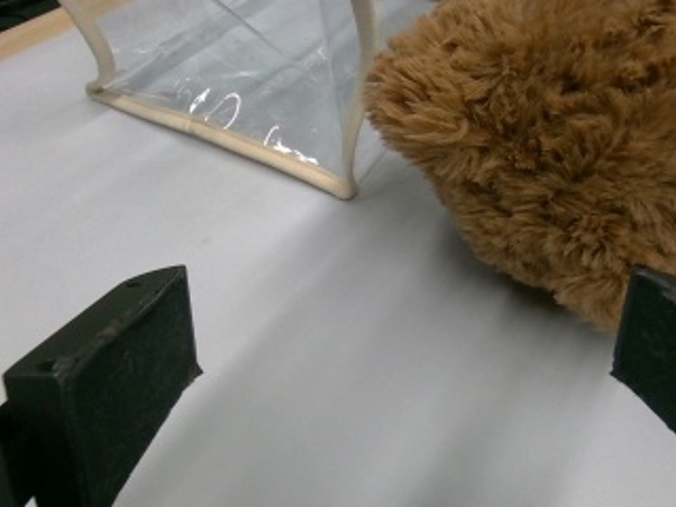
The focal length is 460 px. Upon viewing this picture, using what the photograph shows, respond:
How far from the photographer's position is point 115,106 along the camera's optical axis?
31.1cm

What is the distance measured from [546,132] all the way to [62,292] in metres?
0.22

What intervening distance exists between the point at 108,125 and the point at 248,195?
0.386 ft

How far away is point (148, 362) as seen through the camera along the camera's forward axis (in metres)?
0.08

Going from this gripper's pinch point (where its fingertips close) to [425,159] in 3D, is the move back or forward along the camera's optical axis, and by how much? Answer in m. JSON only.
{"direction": "forward", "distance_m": 0.043}

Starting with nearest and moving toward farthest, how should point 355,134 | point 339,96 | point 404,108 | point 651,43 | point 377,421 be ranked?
point 651,43 → point 404,108 → point 377,421 → point 355,134 → point 339,96

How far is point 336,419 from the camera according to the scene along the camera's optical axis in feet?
0.59

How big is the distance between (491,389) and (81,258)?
0.20m

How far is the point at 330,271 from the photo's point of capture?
0.22 m

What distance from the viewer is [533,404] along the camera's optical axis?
0.18m

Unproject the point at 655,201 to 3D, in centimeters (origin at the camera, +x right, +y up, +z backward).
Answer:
(9.6, 1.6, -13.2)

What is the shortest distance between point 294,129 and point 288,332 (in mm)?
140

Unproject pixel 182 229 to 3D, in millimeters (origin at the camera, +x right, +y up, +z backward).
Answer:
(-80, 13, -243)

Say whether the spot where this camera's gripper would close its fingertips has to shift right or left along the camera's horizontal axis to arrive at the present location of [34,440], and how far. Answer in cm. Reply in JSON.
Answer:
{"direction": "left", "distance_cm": 5.5}

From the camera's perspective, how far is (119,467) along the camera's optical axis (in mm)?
71

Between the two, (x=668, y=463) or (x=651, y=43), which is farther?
(x=668, y=463)

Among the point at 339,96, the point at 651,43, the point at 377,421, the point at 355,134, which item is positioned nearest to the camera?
the point at 651,43

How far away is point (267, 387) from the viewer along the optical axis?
18.8 cm

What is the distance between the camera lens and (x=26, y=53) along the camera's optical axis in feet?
1.18

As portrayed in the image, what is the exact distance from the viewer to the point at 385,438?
174 millimetres

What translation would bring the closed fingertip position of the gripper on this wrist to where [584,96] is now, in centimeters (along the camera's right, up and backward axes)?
(5.5, 5.3, -1.6)

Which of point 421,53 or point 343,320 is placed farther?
point 343,320

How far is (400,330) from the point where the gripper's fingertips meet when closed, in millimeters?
93

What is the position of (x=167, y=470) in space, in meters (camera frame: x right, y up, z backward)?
(-0.062, -0.079, -0.171)

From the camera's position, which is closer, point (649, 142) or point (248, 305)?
point (649, 142)

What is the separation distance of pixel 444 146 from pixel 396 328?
0.283 ft

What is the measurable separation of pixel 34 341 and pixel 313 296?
0.403 ft
